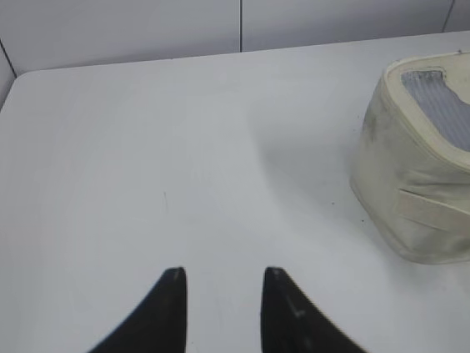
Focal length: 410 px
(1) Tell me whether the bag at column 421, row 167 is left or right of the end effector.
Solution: Easy: right.
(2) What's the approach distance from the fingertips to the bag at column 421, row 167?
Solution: 215 millimetres in the pointing direction.
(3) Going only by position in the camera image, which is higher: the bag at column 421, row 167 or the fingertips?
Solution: The bag at column 421, row 167 is higher in the camera image.
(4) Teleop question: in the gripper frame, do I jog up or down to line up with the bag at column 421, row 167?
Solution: Shift down.
